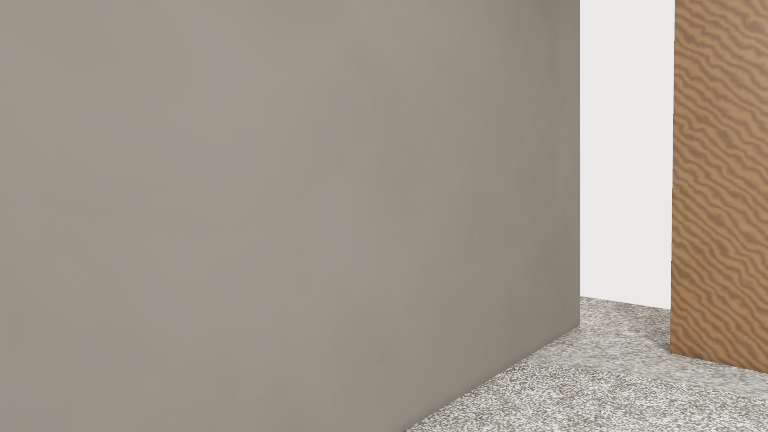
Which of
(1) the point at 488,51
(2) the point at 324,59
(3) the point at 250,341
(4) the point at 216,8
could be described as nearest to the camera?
(4) the point at 216,8

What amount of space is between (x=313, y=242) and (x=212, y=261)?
27.2 cm

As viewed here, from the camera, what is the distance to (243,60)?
104.3 centimetres

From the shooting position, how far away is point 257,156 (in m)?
1.075

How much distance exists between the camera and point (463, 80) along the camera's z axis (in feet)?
5.388

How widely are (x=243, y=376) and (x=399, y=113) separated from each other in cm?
85.4

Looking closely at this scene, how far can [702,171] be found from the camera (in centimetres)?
189.5

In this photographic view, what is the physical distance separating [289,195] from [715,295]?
1808 mm

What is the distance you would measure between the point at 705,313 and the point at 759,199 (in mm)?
505

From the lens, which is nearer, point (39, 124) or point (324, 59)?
point (39, 124)

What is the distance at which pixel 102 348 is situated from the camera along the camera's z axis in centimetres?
86.0

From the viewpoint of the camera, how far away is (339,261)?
1.260 meters

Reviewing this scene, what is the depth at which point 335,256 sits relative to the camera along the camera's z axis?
1.250 meters

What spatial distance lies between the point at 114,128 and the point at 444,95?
103.1 centimetres

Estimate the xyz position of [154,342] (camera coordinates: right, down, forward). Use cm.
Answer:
(-46.1, 25.4, 92.5)

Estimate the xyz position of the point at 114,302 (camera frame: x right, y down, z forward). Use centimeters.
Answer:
(-51.0, 16.4, 87.2)

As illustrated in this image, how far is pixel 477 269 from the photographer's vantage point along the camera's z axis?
68.55 inches

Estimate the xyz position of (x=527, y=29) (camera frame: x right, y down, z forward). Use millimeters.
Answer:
(610, -793, 1958)

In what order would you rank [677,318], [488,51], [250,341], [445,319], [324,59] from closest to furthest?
[250,341]
[324,59]
[445,319]
[488,51]
[677,318]

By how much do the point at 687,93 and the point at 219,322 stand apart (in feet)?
6.548

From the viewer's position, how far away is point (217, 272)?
39.93 inches

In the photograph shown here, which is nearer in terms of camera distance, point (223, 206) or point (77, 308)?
point (77, 308)

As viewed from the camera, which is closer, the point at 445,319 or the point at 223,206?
the point at 223,206
